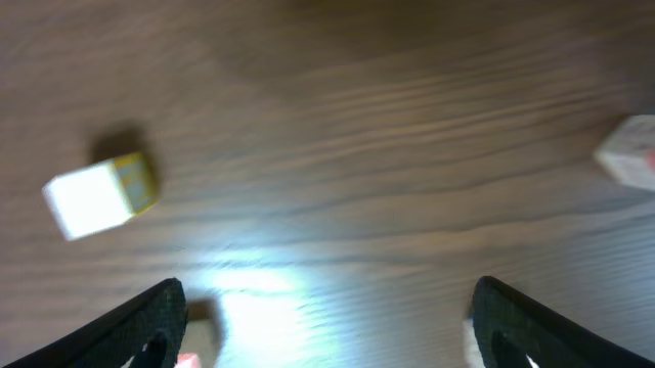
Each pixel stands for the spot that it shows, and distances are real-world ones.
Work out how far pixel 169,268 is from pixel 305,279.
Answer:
Measured in 3D, the distance from pixel 169,268 to pixel 305,279 is 8.1cm.
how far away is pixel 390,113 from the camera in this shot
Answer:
The camera is separated from pixel 390,113 by 18.4cm.
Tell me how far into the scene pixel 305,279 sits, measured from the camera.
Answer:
The z-distance from the camera to pixel 305,279 is 20.2cm.
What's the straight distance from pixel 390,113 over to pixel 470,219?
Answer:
In the real scene, pixel 390,113 and pixel 470,219 are separated by 8.0cm, point to point.
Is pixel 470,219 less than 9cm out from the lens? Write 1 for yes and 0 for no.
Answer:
0
